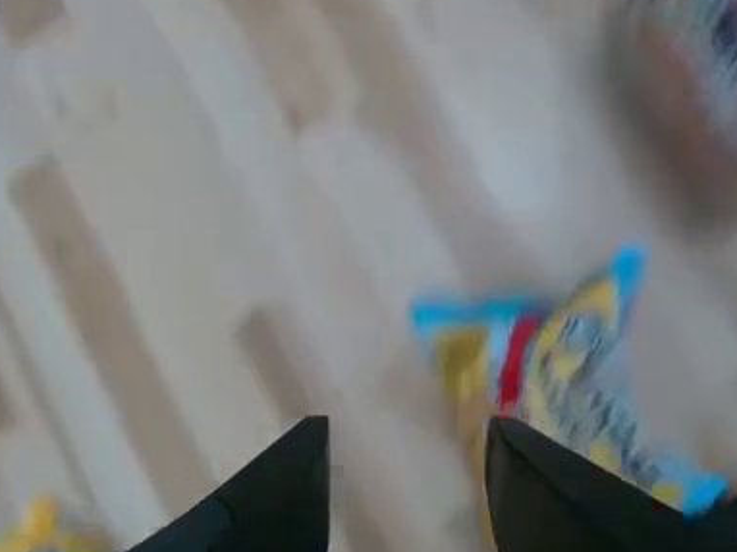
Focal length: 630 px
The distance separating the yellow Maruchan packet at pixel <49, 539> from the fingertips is 342mm.
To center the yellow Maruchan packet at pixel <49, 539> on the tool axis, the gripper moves 193mm left and 189mm down.
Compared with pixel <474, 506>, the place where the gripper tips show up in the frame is higher.
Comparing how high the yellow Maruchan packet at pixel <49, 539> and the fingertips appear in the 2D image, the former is lower.
